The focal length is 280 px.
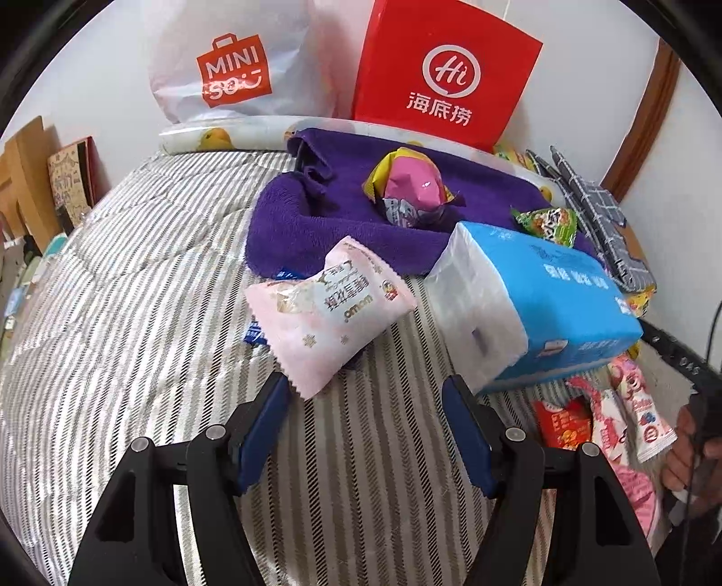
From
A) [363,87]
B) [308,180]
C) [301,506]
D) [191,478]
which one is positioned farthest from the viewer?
[363,87]

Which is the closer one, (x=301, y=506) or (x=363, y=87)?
(x=301, y=506)

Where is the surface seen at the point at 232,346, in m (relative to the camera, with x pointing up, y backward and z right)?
(-0.021, -0.129, -0.069)

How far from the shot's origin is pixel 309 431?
11.1 centimetres

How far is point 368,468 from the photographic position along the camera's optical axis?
0.105 metres

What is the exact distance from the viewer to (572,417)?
0.351 feet

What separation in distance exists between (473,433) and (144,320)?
0.562ft

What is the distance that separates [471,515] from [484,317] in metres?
0.098

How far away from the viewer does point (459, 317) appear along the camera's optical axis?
0.149 meters

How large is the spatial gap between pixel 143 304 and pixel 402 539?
18.6 centimetres

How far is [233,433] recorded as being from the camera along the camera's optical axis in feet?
0.227

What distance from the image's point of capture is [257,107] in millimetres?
259

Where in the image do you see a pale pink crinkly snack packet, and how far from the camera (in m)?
[325,311], 0.116 m

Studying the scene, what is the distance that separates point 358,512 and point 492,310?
0.354 ft

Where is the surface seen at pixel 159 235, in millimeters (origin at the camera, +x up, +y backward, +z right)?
(56, -169, -163)

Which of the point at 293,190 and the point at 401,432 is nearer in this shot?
the point at 401,432

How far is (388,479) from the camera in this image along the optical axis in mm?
103

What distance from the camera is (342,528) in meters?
0.085
